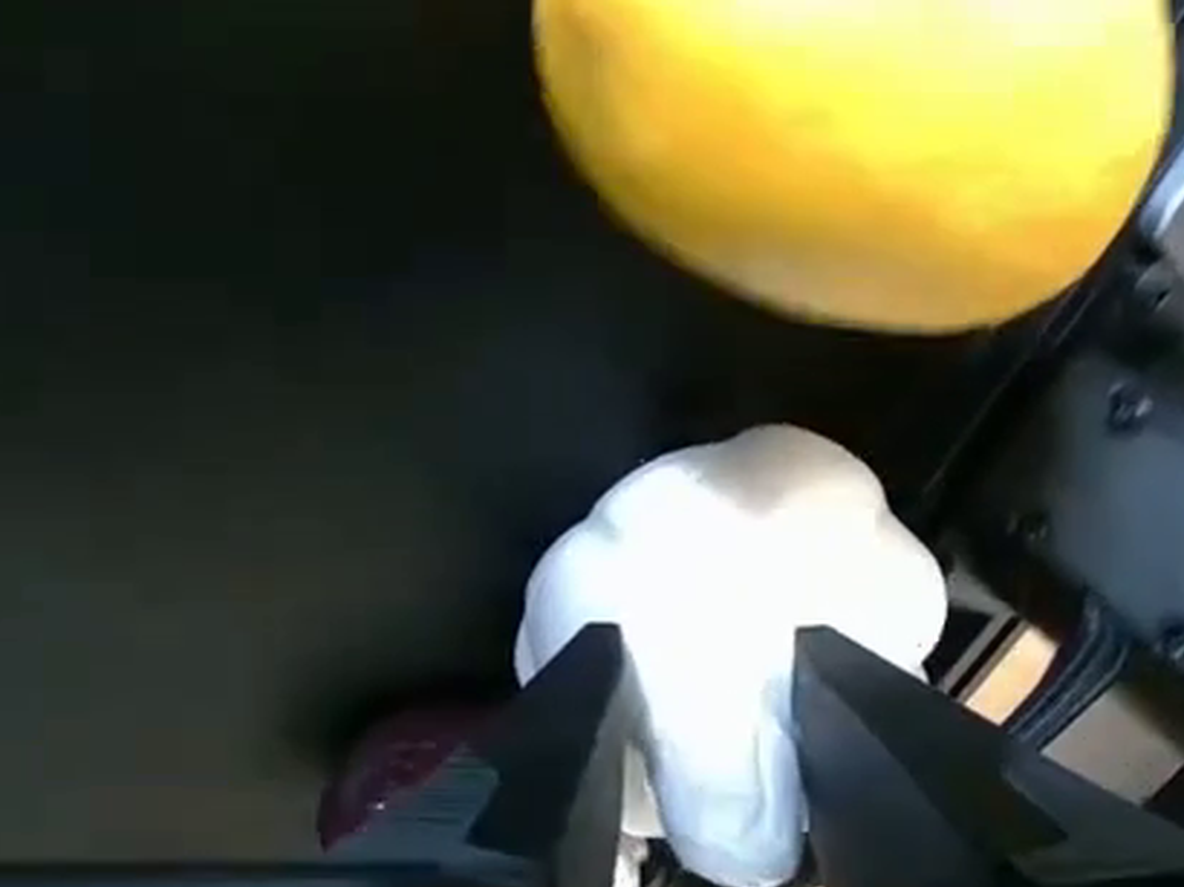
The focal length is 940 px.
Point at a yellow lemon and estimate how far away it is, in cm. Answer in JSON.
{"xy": [879, 157], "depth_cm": 7.5}
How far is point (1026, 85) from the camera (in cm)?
7.5
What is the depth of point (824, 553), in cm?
10.7
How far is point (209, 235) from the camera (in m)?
0.096
